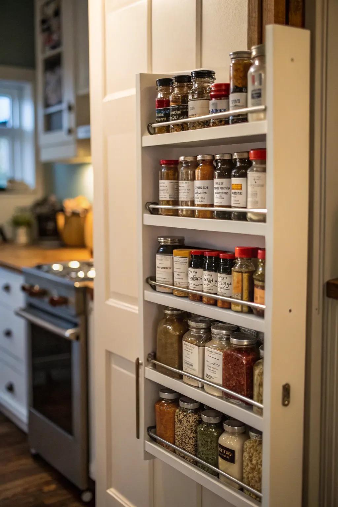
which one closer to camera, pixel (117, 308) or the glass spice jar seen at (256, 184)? the glass spice jar seen at (256, 184)
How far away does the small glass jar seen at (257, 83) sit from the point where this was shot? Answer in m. 1.267 m
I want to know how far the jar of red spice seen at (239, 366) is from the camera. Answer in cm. 135.3 cm
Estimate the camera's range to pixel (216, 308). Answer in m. 1.379 m
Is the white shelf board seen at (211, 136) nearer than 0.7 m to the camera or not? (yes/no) no
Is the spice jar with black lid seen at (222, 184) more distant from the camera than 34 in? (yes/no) yes
